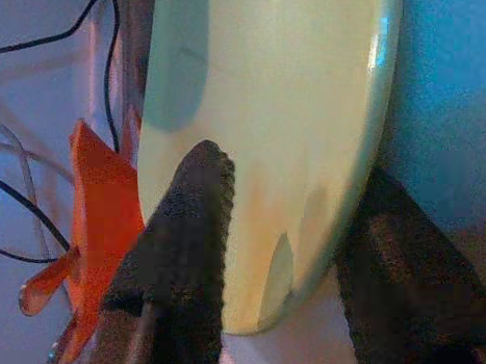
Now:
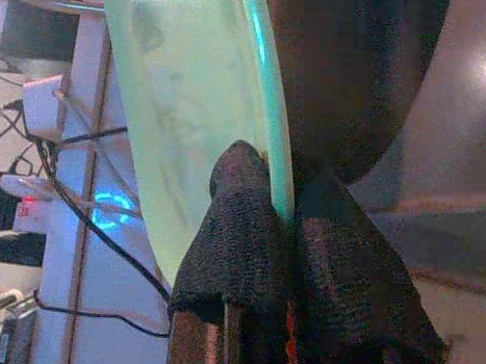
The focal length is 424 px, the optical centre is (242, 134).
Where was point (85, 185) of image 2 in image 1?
out of view
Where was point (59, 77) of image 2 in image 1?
out of view
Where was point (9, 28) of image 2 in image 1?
out of view
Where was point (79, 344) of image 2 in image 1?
out of view
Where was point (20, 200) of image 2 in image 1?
out of view
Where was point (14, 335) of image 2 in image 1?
out of view
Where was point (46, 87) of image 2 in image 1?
out of view
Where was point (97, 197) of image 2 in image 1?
out of view
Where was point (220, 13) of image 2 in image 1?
out of view
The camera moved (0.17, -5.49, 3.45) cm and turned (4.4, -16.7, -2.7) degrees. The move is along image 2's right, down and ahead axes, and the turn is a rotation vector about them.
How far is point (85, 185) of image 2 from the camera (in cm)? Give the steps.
Match in image 1: out of view, so can't triangulate
Depth by eye ~ 52.0 cm
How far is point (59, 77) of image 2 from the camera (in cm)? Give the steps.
Match in image 1: out of view, so can't triangulate
Depth by eye ~ 51.1 cm
